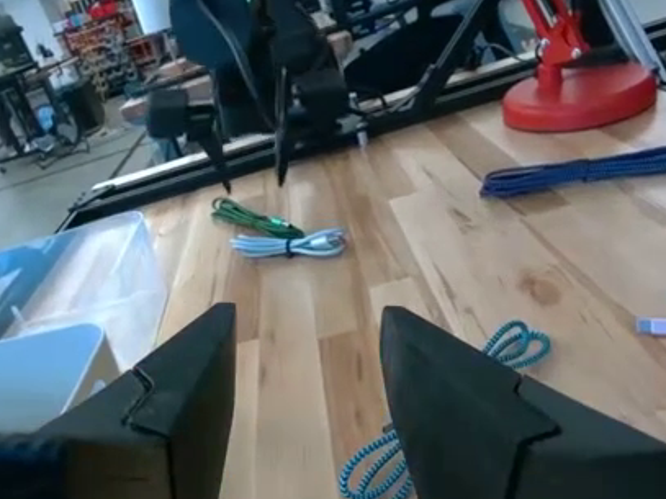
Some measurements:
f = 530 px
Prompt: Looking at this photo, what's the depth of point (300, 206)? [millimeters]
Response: 591 millimeters

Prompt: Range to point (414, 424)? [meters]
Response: 0.090 meters

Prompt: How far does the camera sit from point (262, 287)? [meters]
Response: 0.462 meters

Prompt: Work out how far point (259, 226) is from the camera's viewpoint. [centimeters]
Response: 55.3 centimeters

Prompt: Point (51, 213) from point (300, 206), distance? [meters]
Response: 3.652 meters

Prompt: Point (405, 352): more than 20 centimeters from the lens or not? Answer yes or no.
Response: no

